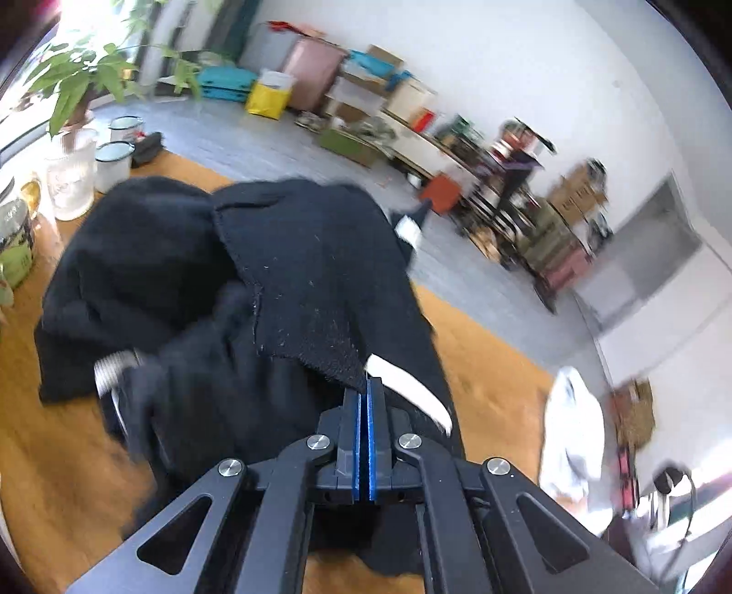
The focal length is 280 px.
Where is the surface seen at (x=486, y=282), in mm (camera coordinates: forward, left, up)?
(1745, -823, 214)

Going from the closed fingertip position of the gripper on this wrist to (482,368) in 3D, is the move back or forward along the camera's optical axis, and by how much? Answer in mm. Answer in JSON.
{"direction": "forward", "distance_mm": 329}

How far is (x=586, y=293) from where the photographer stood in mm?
2969

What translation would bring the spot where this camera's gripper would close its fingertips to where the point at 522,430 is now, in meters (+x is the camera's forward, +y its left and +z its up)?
(0.294, -0.290, -0.173)

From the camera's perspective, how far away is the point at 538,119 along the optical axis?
165.9 cm

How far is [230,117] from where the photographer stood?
141.5 centimetres

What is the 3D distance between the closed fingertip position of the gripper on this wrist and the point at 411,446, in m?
0.058

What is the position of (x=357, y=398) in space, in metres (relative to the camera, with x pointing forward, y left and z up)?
(0.106, 0.002, -0.032)

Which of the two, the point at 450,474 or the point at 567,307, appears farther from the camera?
the point at 567,307

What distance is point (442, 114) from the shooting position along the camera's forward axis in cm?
177.7

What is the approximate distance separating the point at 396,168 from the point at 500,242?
1.036 meters

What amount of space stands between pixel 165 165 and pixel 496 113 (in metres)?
2.440

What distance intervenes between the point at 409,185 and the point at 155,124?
182.8 centimetres

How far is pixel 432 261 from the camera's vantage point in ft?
4.951

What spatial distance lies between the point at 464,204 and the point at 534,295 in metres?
1.044

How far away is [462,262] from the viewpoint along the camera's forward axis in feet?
5.608

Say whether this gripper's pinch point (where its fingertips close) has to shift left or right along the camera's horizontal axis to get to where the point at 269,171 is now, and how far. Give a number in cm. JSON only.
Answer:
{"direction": "left", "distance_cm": 46.7}

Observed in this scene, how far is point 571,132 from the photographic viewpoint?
5.369 ft

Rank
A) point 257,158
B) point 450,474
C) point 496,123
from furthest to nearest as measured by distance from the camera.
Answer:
point 496,123 > point 257,158 > point 450,474

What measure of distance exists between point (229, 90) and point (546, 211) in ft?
9.242

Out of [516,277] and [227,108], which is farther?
[516,277]

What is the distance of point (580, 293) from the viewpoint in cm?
301.0

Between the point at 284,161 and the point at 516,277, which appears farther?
the point at 516,277

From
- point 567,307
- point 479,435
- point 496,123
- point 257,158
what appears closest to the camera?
point 479,435

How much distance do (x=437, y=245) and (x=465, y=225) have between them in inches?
17.57

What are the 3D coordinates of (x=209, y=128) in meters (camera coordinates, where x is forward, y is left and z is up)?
(1.248, 0.904, 1.112)

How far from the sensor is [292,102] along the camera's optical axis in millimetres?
1734
